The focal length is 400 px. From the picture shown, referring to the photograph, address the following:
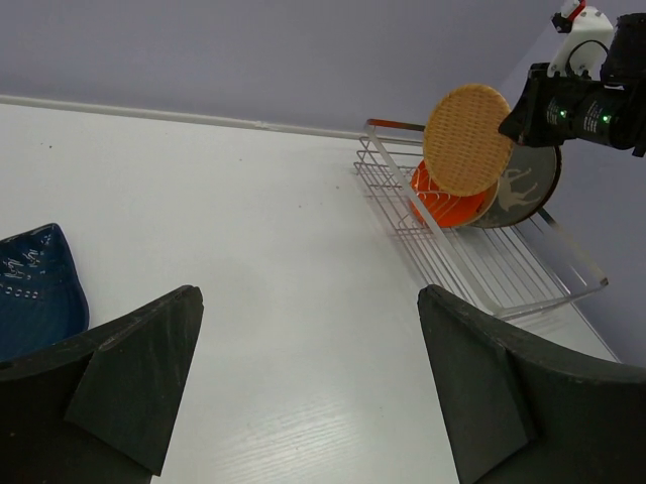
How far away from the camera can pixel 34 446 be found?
65 millimetres

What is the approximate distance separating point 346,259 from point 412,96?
467 mm

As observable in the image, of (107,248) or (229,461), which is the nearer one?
(229,461)

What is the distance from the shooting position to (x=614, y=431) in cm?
5.4

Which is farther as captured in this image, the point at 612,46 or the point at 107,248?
the point at 107,248

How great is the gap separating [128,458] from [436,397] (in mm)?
473

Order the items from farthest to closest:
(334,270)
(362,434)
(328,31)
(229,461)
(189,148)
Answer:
(328,31)
(189,148)
(334,270)
(362,434)
(229,461)

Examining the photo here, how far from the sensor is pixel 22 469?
66mm

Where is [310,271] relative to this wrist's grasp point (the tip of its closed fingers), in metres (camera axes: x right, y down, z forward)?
(-0.016, 0.017, 0.409)

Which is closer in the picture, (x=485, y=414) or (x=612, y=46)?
(x=485, y=414)

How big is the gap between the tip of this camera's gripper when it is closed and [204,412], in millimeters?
303

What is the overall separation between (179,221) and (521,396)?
512mm

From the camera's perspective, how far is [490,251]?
769 mm

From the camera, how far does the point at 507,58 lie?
875mm

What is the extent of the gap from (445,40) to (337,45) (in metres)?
0.235

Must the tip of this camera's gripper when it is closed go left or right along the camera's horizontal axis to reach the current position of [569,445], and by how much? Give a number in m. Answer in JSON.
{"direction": "right", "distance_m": 0.044}

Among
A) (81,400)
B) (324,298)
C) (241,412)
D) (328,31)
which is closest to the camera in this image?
(81,400)

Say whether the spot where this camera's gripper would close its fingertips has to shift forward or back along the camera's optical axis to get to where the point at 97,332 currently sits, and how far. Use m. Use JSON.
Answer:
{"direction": "back", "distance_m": 0.053}

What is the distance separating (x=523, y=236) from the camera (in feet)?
2.803

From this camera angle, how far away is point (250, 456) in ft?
1.244

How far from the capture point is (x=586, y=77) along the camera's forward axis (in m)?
0.454

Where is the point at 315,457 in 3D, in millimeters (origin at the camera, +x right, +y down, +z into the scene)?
(-11, 214, 401)

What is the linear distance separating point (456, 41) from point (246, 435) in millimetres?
797

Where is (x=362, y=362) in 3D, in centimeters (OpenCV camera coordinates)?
(4.6, 14.4, 49.6)

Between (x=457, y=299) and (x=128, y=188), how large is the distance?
1.709 ft

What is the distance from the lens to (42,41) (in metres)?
0.534

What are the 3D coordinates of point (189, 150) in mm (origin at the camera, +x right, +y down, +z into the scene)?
(-217, -154, 625)
